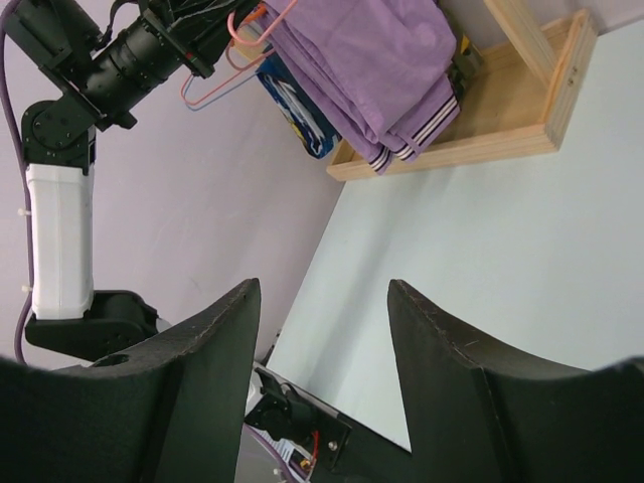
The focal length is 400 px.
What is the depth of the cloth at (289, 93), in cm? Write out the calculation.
Physical size ≈ 21.5 cm
Edges: (266, 59), (329, 152)
Apparent size = √((329 − 266)² + (152 − 59)²) = 112 px
Distance from the camera = focal length × physical size ÷ apparent size = 400 × 21.5 ÷ 112 = 76.8 cm
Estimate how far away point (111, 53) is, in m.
0.390
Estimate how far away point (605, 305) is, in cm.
43.5
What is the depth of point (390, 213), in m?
0.807
